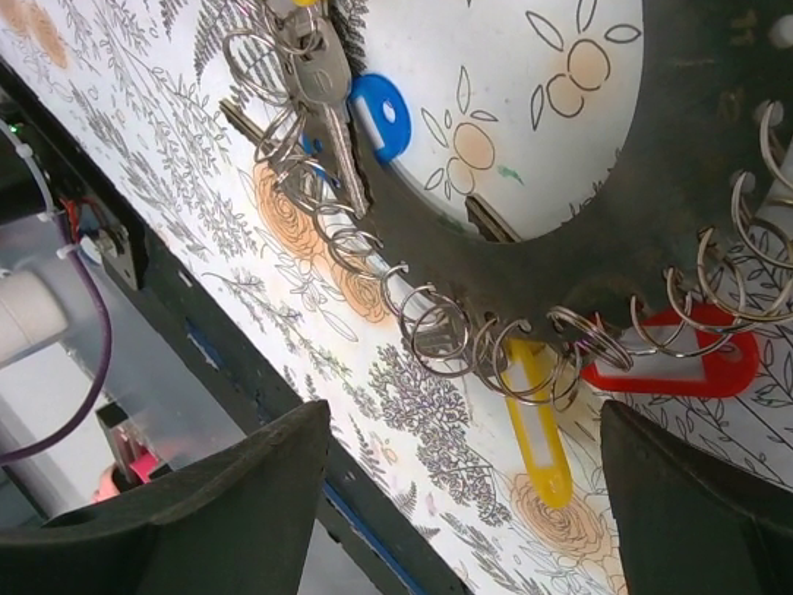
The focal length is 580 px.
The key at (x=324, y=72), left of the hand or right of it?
left
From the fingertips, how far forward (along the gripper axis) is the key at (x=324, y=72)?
70 millimetres.
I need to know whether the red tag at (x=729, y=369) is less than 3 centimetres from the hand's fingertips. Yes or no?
no
